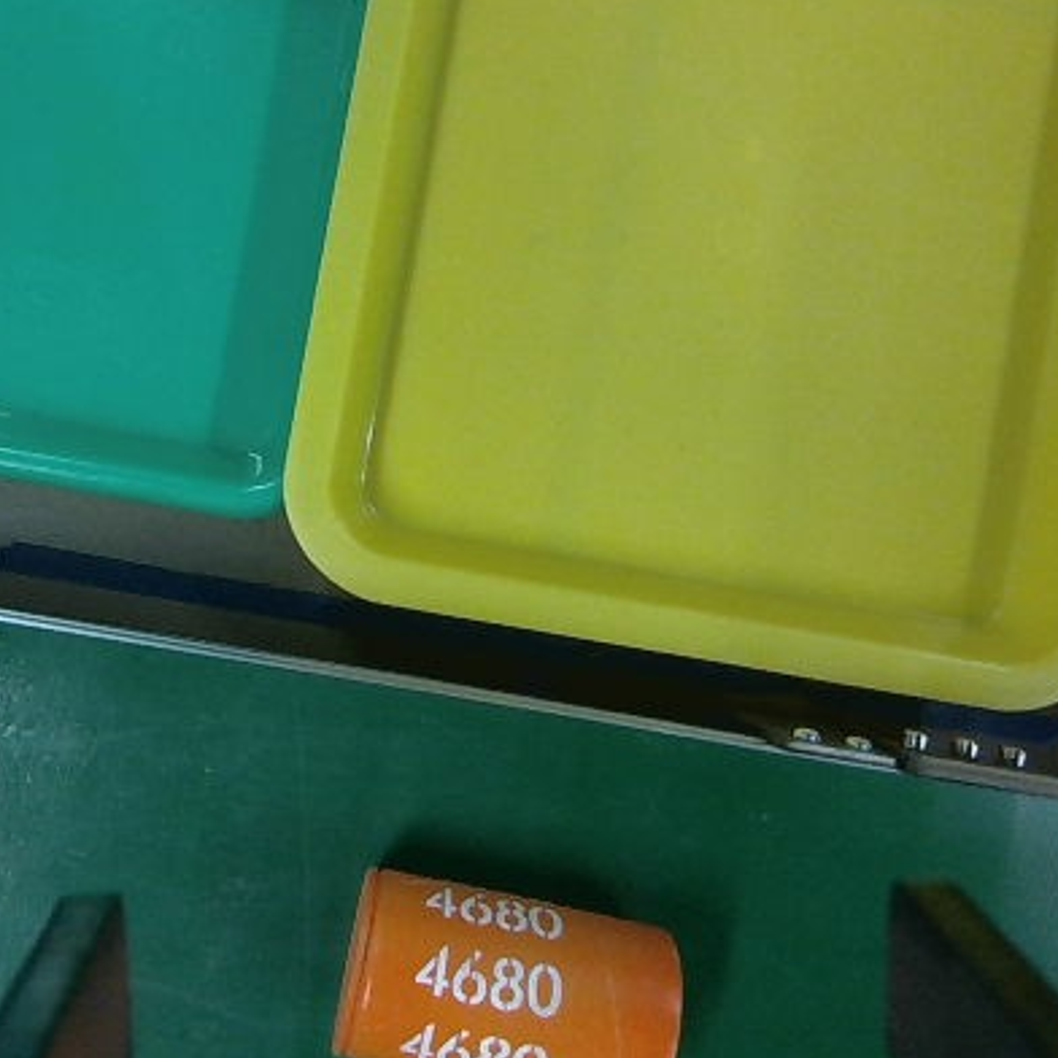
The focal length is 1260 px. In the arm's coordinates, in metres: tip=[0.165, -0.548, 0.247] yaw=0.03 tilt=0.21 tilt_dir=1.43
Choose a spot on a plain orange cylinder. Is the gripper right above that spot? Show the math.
Plain orange cylinder: at (481, 989)
Where the gripper would land: (430, 739)
Gap right in the image ≈ 0.010 m
Gap up in the image ≈ -0.058 m
Image right, in the arm's axes = (cos(yaw), sin(yaw)) = (cos(0.03), sin(0.03)) = (1.000, 0.030)
Image up, in the arm's axes = (-sin(yaw), cos(yaw)) = (-0.030, 1.000)
Move = gap right × image right + gap up × image up = 0.010 × (1.000, 0.030) + (-0.058) × (-0.030, 1.000) = (0.012, -0.058) m
Target = tip + move = (0.165, -0.548) + (0.012, -0.058) = (0.177, -0.606) m
Distance to move = √(0.012² + (-0.058)²) = 0.059 m
Lined up (within 0.02 m)? 0.059 ≥ 0.02, so no
